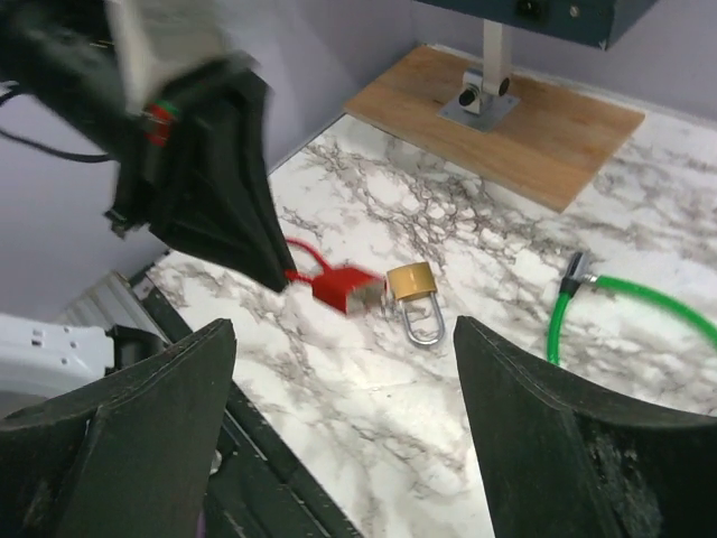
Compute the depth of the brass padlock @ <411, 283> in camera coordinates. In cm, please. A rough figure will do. The camera is 56 cm from the brass padlock @ <411, 283>.
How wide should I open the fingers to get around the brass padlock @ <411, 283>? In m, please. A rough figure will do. I'd say 0.05 m.
